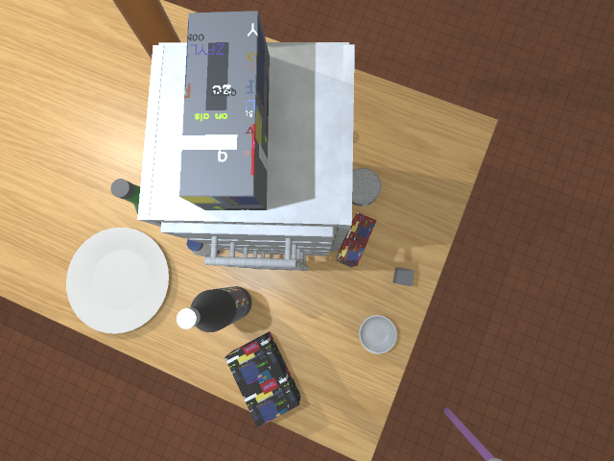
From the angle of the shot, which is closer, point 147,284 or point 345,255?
point 345,255

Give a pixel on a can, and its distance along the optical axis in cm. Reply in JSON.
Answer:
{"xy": [365, 186], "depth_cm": 81.3}

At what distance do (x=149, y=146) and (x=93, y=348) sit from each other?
1616mm

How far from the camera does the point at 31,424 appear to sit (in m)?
1.623

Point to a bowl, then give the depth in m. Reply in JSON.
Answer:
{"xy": [377, 334], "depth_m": 0.802}

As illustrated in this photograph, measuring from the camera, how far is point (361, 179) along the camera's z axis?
816mm

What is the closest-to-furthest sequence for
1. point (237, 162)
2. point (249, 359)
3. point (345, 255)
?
point (237, 162)
point (345, 255)
point (249, 359)

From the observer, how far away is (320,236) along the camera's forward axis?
1.329 feet

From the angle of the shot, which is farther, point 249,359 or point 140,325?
point 140,325

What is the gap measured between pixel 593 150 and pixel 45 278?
216.7cm

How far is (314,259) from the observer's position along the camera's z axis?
2.735ft

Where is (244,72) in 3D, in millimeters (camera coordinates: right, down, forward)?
(-59, -149, 336)

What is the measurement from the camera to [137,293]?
2.755 ft

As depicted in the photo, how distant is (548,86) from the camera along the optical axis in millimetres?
1700

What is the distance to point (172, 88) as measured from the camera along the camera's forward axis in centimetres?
41.6

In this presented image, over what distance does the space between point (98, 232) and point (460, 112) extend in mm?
910

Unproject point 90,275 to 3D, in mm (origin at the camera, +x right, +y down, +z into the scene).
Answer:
(-515, 106, 849)

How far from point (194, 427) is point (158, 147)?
5.133 feet

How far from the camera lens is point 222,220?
1.292ft

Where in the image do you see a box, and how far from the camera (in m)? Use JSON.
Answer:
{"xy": [225, 112], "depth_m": 0.332}
